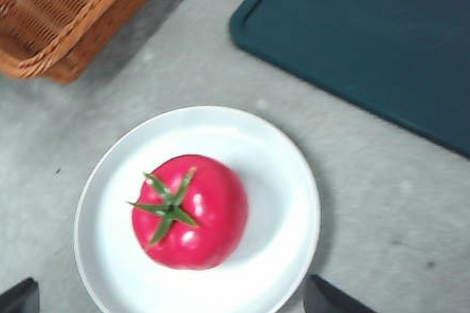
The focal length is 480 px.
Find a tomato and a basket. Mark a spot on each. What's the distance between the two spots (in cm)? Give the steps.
Tomato: at (190, 209), depth: about 30.9 cm
Basket: at (37, 22), depth: about 50.7 cm
Gap across the image: about 24.1 cm
Depth gap = 50.7 - 30.9 = 19.8 cm
Straight-line distance = sqrt(gap across the image^2 + depth gap^2) = sqrt(24.1^2 + 19.8^2) = 31.2 cm
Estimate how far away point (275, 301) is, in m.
0.31
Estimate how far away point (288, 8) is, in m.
0.42
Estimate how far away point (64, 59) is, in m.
0.43
